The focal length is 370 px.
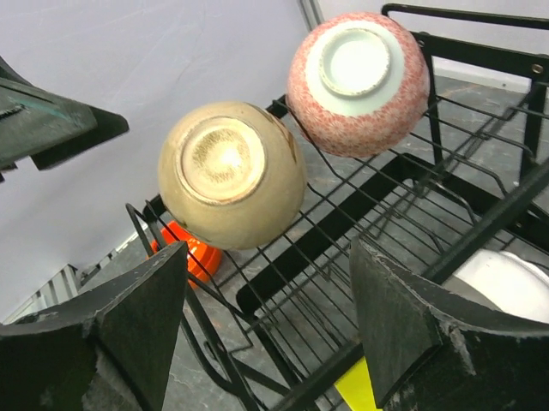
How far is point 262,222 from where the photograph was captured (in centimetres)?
25.3

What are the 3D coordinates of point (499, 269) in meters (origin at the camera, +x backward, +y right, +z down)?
(-0.294, 0.180, 0.051)

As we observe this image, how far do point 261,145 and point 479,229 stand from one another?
5.23 inches

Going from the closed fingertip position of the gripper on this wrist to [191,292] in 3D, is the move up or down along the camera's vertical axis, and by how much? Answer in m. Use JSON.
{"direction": "down", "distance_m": 0.038}

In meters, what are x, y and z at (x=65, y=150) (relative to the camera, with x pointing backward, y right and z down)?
(-0.280, -0.159, -0.042)

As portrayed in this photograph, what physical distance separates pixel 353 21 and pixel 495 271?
8.75 inches

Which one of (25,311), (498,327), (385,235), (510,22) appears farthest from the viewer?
(25,311)

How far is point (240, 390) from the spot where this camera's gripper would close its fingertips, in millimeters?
83

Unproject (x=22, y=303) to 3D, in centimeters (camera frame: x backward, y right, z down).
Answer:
(-71.2, -49.0, 19.1)

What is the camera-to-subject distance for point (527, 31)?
0.50 meters

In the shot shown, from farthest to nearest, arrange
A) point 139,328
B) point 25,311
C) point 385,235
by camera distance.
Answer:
point 25,311
point 385,235
point 139,328

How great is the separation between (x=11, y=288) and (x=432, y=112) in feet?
2.52

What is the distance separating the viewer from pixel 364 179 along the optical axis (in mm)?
552

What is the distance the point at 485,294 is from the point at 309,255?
8.53 inches

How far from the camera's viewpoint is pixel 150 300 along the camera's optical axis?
0.331 feet

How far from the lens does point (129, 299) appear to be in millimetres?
88

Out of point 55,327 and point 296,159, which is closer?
point 55,327

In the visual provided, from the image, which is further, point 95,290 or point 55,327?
point 95,290

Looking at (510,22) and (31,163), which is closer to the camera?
(510,22)

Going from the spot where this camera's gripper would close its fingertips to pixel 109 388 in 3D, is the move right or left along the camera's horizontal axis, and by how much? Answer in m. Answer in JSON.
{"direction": "left", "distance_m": 0.032}

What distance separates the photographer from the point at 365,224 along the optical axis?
50.3cm

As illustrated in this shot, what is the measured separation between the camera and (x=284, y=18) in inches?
30.35

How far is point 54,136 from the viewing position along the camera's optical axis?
20.1cm

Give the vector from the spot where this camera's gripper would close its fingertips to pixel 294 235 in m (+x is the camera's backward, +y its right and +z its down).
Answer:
(-0.393, 0.032, 0.026)

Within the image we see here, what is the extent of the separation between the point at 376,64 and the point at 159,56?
0.52 metres

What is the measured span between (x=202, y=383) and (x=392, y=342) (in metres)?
0.43

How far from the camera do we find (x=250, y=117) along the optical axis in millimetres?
247
